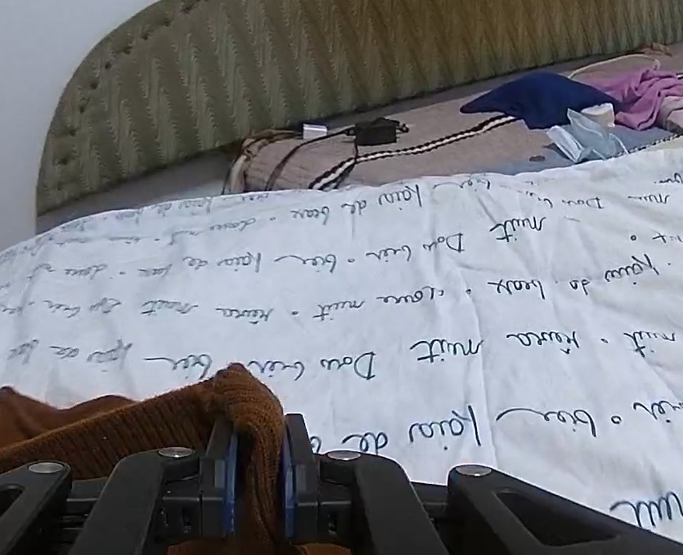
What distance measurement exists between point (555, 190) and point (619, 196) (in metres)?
0.057

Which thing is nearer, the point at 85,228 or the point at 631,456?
the point at 631,456

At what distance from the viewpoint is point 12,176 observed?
102.2 cm

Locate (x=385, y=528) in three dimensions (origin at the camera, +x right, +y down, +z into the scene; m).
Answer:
(0.006, 0.033, 0.074)

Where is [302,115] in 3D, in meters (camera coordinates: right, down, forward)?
(-0.077, -0.335, 1.205)

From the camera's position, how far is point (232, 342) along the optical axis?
0.392 m

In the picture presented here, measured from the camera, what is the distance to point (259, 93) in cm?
115.1

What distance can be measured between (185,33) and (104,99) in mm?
202

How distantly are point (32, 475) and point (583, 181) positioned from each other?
1.679ft

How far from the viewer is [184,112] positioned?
1.097 meters

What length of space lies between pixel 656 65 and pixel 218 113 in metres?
1.087

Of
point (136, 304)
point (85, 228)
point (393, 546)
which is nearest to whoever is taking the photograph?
point (393, 546)

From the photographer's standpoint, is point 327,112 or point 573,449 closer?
point 573,449

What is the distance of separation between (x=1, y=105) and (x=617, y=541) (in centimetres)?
118.9

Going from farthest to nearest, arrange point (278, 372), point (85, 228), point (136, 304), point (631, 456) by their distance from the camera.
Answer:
point (85, 228)
point (136, 304)
point (278, 372)
point (631, 456)

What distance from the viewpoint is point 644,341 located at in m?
0.315

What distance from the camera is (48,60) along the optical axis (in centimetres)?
99.0

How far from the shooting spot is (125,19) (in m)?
1.035

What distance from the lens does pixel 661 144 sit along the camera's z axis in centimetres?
80.0

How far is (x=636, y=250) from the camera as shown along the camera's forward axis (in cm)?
39.2

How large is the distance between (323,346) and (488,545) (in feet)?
0.988

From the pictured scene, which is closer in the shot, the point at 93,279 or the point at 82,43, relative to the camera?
the point at 93,279

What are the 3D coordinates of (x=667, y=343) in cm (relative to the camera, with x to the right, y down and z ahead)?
(19.0, 3.7, 30.7)
